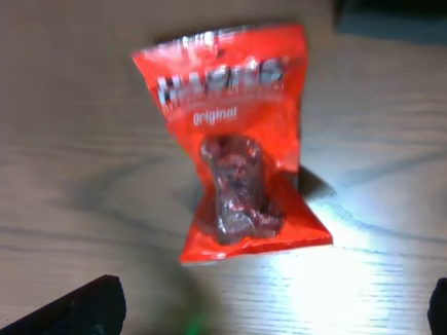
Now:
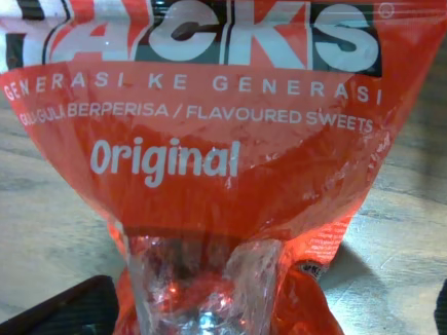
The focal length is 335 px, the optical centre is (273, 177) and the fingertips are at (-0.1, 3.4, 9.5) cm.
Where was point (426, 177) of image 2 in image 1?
[335, 126]
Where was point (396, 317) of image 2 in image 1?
[345, 209]
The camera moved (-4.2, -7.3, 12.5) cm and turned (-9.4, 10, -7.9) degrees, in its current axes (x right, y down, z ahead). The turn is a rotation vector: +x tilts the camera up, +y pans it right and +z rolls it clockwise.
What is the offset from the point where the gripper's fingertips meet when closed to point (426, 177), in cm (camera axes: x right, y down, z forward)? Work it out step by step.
In image 1: (335, 126)
Lens distortion: small
Without the rotation = (335, 126) rotated by (9.4, -10, 7.9) degrees = (287, 75)
Shift in x = 287 − 426 = -139 px
Pixels from centre = 287 − 273 = 14 px
Depth = (focal length × move right − pixels from centre × move ahead) ÷ shift = (335 × (-4.2) − 14 × 12.5) ÷ (-139) = (-1407 − 175) ÷ (-139) = -1582 ÷ (-139) = 11.4 cm
Right of the camera = (x − centre x) × depth ÷ focal length = (426 − 273) × 11.4 ÷ 335 = 5.2 cm
Down from the camera = (y − centre y) × depth ÷ focal length = (177 − 177) × 11.4 ÷ 335 = 0.0 cm
From the fingertips = (right, down, depth) − fingertips = (5.2, 0.0, 11.4) − (-0.1, 3.4, 9.5) = (5.3, -3.4, 1.9) cm
Between the fingers? no
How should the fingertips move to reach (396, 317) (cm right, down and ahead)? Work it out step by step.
In image 1: (345, 209)
Lens distortion: small
Without the rotation = (345, 209) rotated by (9.4, -10, 7.9) degrees = (284, 159)
Shift in y = 159 − 317 = -158 px
Pixels from centre = 159 − 177 = -18 px
Depth = (focal length × move down − pixels from centre × move ahead) ÷ shift = (335 × (-7.3) − (-18) × 12.5) ÷ (-158) = (-2445.5 − (-225)) ÷ (-158) = -2220.5 ÷ (-158) = 14.1 cm
Right of the camera = (x − centre x) × depth ÷ focal length = (396 − 273) × 14.1 ÷ 335 = 5.2 cm
Down from the camera = (y − centre y) × depth ÷ focal length = (317 − 177) × 14.1 ÷ 335 = 5.9 cm
From the fingertips = (right, down, depth) − fingertips = (5.2, 5.9, 14.1) − (-0.1, 3.4, 9.5) = (5.3, 2.5, 4.6) cm
Between the fingers? no
